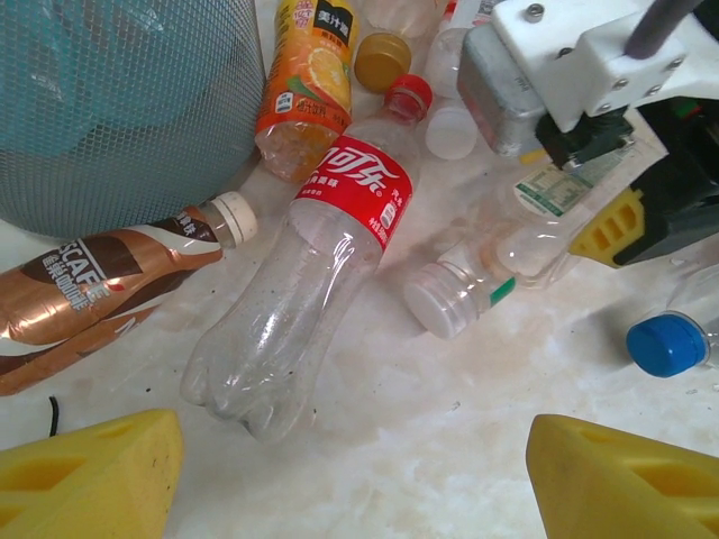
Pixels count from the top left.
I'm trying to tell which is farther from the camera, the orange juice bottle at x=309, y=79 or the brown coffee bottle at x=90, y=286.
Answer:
The orange juice bottle, I'd say.
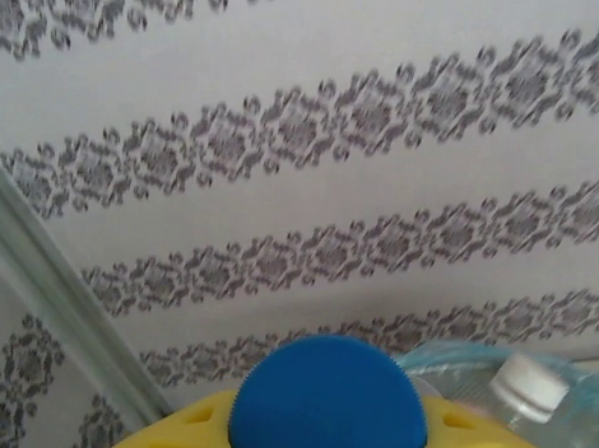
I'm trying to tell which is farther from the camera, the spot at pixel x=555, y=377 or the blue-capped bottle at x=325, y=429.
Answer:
The spot at pixel x=555, y=377, I'd say.
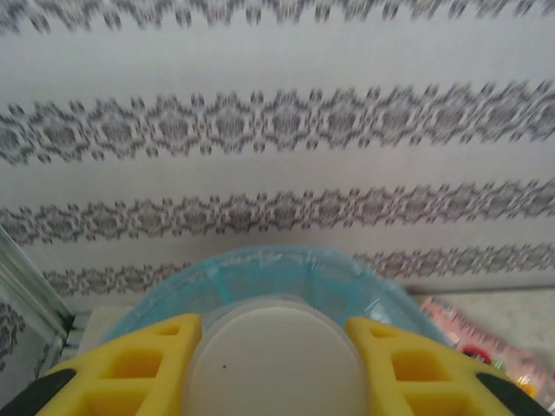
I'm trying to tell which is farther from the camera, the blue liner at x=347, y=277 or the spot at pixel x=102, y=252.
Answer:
The spot at pixel x=102, y=252, I'd say.
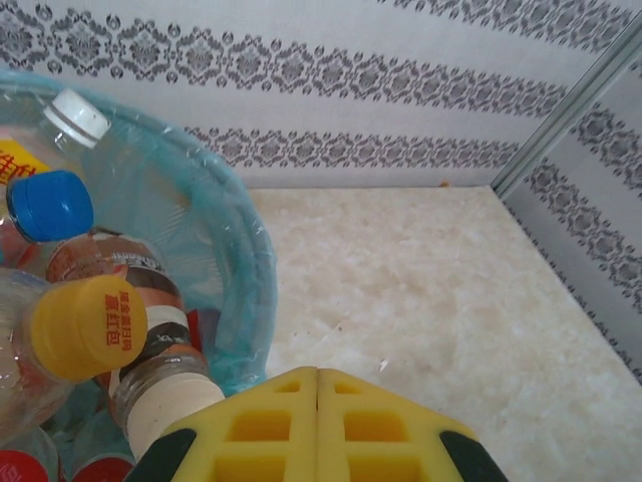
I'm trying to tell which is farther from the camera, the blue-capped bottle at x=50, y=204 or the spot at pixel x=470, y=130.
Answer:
The spot at pixel x=470, y=130, I'd say.
